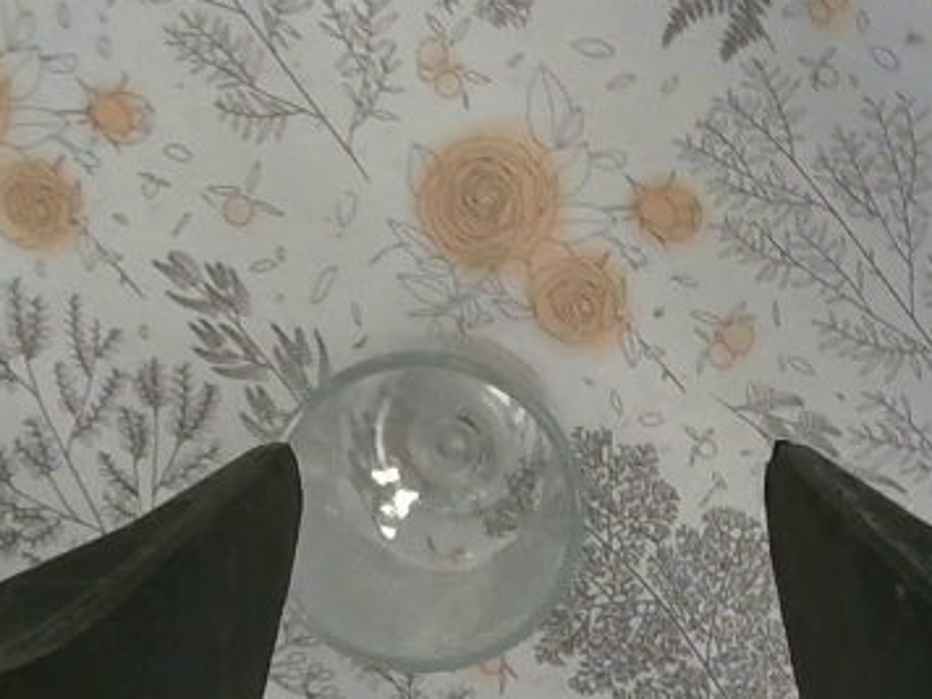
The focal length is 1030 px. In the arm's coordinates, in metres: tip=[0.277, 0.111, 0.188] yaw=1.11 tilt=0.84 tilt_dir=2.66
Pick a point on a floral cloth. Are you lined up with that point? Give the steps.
Floral cloth: at (862, 74)
Going straight down, the gripper lands at: (527, 378)
Gap right in the picture ≈ 0.104 m
Gap up in the picture ≈ 0.095 m
Picture right, in the arm's axes = (cos(yaw), sin(yaw)) = (cos(1.11), sin(1.11)) = (0.445, 0.896)
Picture up, in the arm's axes = (-sin(yaw), cos(yaw)) = (-0.896, 0.445)
Move = gap right × picture right + gap up × picture up = 0.104 × (0.445, 0.896) + 0.095 × (-0.896, 0.445) = (-0.039, 0.135) m
Target = tip + move = (0.277, 0.111) + (-0.039, 0.135) = (0.238, 0.246) m
Length of the move = √((-0.039)² + 0.135²) = 0.141 m
Lined up (within 0.02 m)? 0.141 ≥ 0.02, so no
